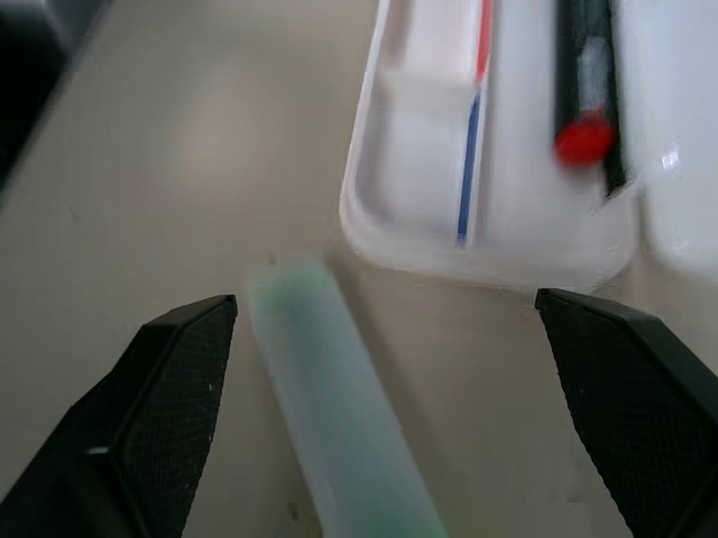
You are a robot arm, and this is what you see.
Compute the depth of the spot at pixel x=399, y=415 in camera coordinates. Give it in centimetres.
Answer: It's about 10.6 centimetres away.
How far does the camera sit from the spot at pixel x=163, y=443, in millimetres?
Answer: Its depth is about 64 millimetres.
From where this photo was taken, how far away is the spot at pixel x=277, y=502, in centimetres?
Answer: Around 9.2 centimetres.
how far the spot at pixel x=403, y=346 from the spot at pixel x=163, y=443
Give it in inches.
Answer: 2.5 inches or so.
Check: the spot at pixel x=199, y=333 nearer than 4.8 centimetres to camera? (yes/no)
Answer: No.
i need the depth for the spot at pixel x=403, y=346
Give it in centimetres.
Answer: It's about 11.3 centimetres away.
